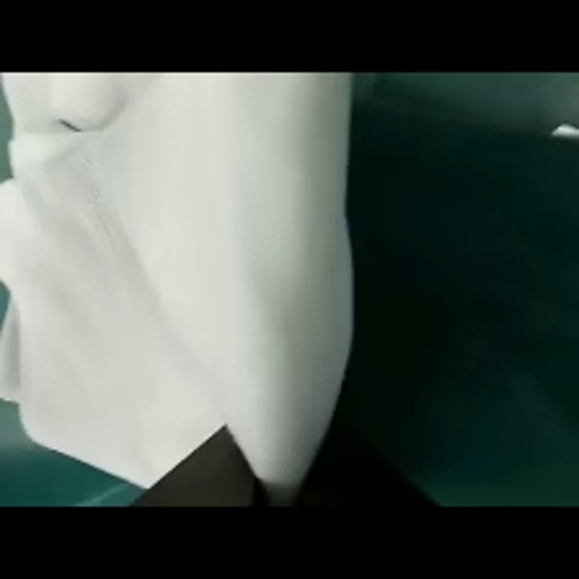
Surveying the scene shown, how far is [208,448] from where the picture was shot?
0.130 metres

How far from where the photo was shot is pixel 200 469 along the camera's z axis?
11.8 centimetres
